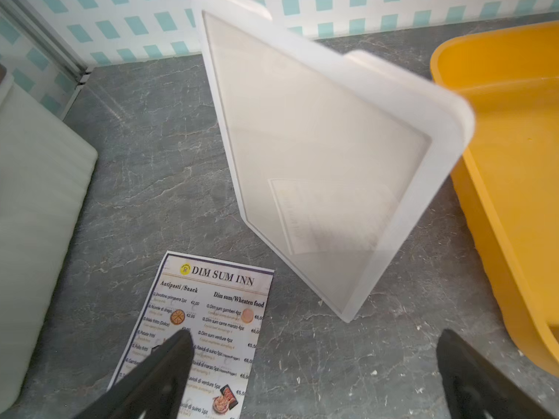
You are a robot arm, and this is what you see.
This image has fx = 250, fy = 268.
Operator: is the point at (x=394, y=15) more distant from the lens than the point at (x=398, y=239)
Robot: Yep.
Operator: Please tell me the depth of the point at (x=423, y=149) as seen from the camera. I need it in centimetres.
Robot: 8.5 cm.
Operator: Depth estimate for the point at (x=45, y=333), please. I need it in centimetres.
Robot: 31.7 cm.
